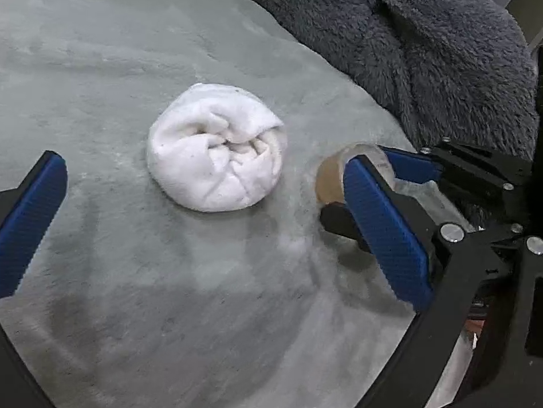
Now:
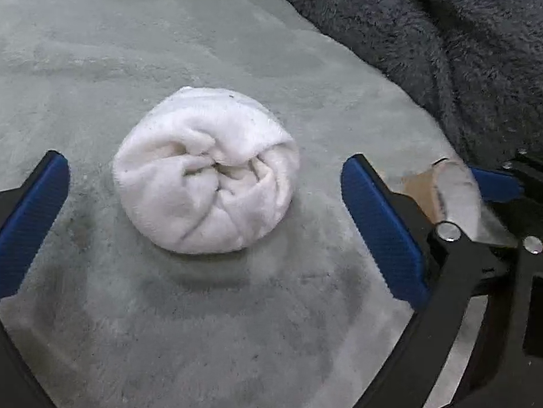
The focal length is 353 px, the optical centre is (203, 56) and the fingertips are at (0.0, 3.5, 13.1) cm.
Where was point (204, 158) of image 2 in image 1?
[219, 137]
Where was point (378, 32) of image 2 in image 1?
[348, 43]
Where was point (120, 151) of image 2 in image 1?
[157, 131]
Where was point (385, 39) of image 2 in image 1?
[353, 49]
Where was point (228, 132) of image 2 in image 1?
[238, 117]
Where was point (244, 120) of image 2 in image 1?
[249, 108]
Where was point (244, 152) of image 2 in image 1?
[249, 132]
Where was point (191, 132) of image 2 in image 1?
[212, 116]
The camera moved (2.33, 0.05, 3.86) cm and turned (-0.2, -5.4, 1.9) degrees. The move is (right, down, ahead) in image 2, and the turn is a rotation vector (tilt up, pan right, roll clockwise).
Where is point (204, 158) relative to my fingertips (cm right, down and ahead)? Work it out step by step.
In image 1: (219, 137)
Lens distortion: small
Without the rotation = (219, 137) rotated by (0.2, 5.4, -1.9) degrees = (255, 135)
Shift in x = 255 − 204 = 51 px
Pixels from centre = 255 − 203 = 52 px
Depth = (focal length × move right − pixels from centre × move ahead) / shift = (353 × 2.33 − 52 × 3.86) / 51 = (822.49 − 200.72) / 51 = 621.77 / 51 = 12.2 cm
Right of the camera = (x − centre x) × depth / focal length = (204 − 203) × 12.2 / 353 = 0.0 cm
Down from the camera = (y − centre y) × depth / focal length = (158 − 56) × 12.2 / 353 = 3.5 cm
Offset = (right, down, depth) − fingertips = (0.0, 3.5, 12.2) − (0.0, 3.5, 13.1) = (0.0, 0.0, -0.9) cm
Between the fingers? yes
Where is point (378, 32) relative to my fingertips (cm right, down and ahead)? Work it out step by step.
In image 1: (348, 43)
Lens distortion: too large to triangulate
Estimated depth ≈ 23.9 cm
Right of the camera ≈ 13.1 cm
Down from the camera ≈ -1.8 cm
Offset = (right, down, depth) − fingertips = (13.1, -1.8, 23.9) − (0.0, 3.5, 13.1) = (13.1, -5.3, 10.8) cm
Between the fingers? no
